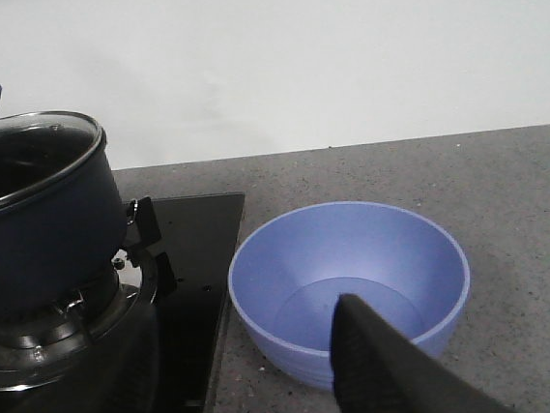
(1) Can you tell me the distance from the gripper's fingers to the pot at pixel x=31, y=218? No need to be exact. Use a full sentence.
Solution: Measured from the fingertips, the pot at pixel x=31, y=218 is 23 cm away.
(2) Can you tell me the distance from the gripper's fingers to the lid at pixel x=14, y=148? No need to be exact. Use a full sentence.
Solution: Measured from the fingertips, the lid at pixel x=14, y=148 is 31 cm away.
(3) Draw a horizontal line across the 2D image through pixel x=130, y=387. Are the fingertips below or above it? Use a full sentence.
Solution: In the 2D image, the fingertips are above pixel x=130, y=387.
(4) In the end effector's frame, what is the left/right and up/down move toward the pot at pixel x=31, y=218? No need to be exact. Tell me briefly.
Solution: Go 13 cm to the left and 4 cm down.
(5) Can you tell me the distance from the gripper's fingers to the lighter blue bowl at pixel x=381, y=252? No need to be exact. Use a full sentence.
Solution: Measured from the fingertips, the lighter blue bowl at pixel x=381, y=252 is 27 cm away.
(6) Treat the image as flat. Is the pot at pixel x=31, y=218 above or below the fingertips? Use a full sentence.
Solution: In the image, the pot at pixel x=31, y=218 is above the fingertips.
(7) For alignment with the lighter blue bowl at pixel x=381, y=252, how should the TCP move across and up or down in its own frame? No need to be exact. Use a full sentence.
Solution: Move the gripper 11 cm to the right and 9 cm down.
